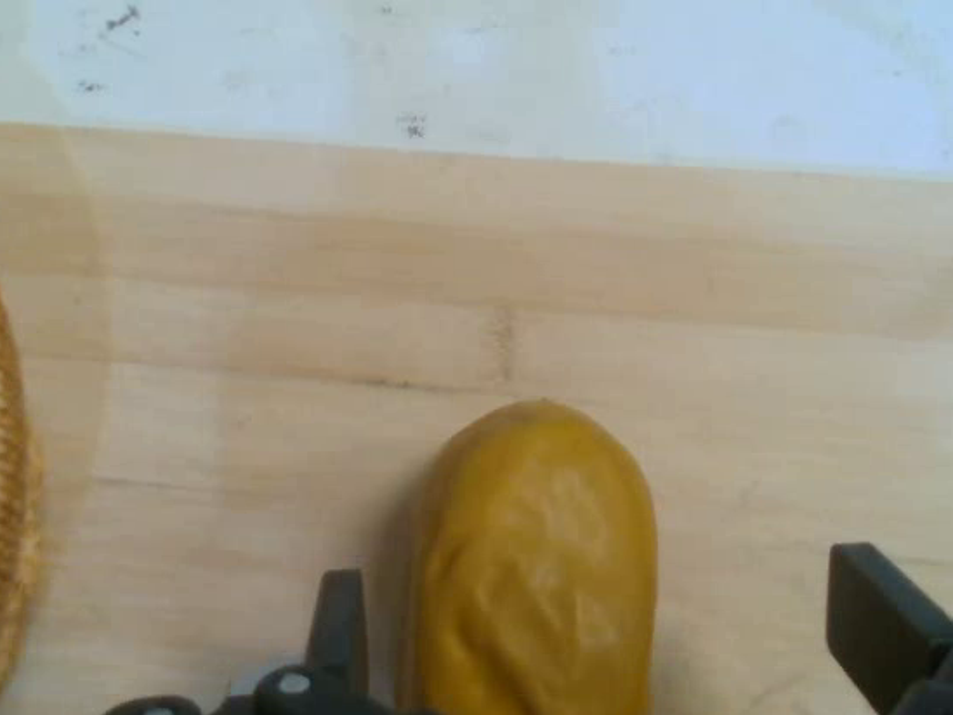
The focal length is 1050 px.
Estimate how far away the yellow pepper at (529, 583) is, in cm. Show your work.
Physical size ≈ 5.0 cm
Opposite edges: (409, 577), (655, 590)
Size in pixels = √((655 - 409)² + (590 - 577)²) = 246 px
Depth = focal length × physical size / size in pixels = 1050 × 5.0 / 246 = 21.3 cm
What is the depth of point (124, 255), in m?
0.29
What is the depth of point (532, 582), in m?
0.21
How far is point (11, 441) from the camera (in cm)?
20.1
